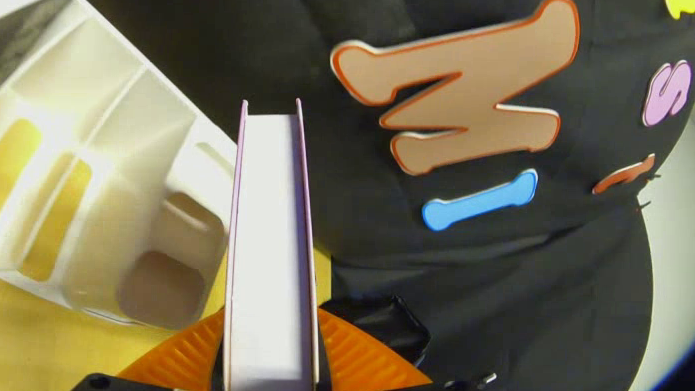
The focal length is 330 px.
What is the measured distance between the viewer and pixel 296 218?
0.378ft

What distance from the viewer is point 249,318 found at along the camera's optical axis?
0.091 metres

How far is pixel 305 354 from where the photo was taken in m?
0.087

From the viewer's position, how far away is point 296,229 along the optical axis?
11.3 centimetres

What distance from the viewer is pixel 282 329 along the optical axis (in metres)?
0.091

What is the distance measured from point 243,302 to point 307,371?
0.033 metres

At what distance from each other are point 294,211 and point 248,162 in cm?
3.2

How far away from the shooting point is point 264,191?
119mm

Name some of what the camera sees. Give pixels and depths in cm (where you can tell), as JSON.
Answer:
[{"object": "white bookshelf", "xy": [80, 205]}, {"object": "thin book", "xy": [270, 255], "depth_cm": 10.6}]

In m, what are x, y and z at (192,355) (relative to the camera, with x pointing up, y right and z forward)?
(-0.059, -0.045, 0.079)

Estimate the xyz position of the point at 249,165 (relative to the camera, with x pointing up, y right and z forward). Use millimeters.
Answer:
(14, -40, 125)

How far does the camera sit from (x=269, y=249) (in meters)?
0.107

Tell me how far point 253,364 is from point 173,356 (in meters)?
0.026

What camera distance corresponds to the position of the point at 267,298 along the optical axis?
96 mm
